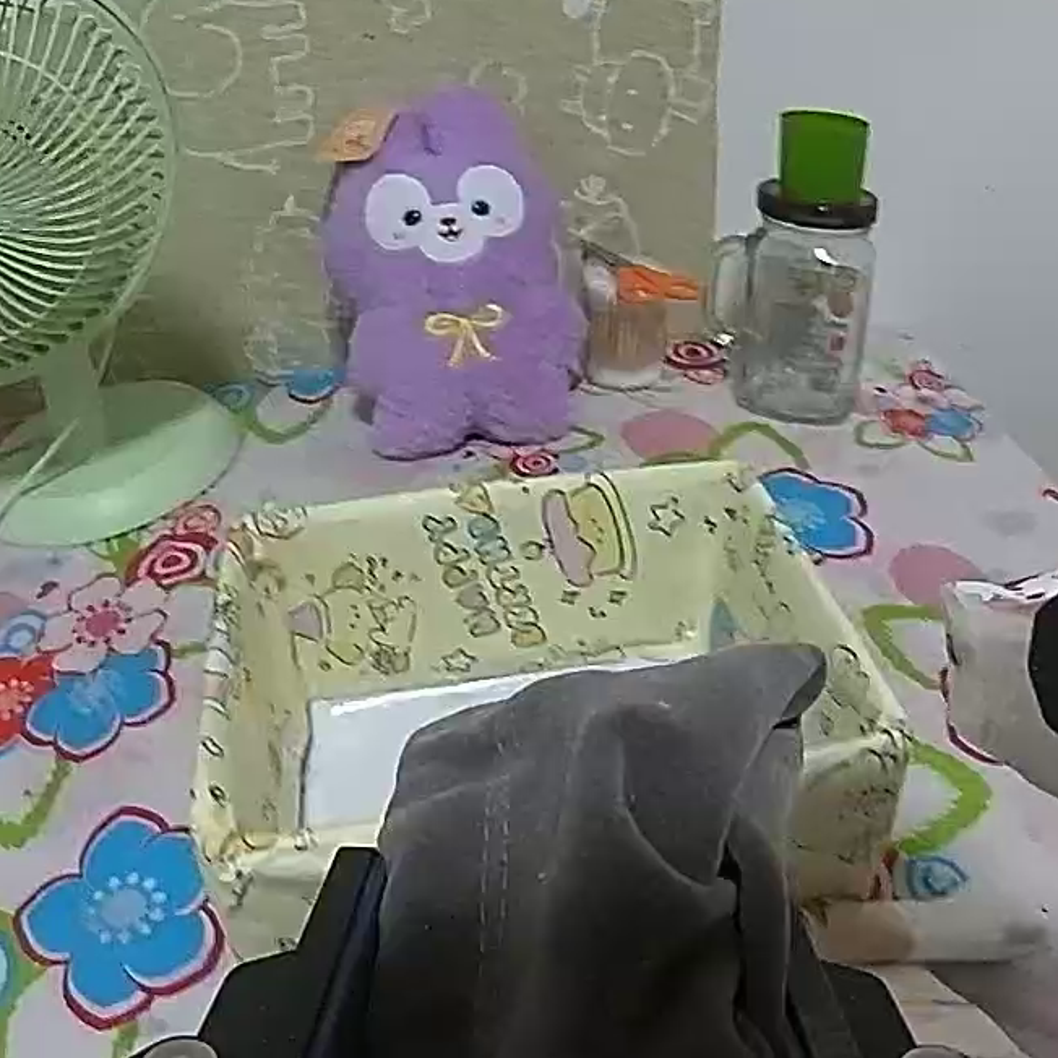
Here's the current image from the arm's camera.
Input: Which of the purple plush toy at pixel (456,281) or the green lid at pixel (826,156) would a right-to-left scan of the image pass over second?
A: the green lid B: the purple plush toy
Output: B
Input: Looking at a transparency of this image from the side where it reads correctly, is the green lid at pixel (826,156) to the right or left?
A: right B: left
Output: A
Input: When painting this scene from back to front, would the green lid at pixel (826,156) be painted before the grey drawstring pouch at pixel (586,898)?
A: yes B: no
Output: A
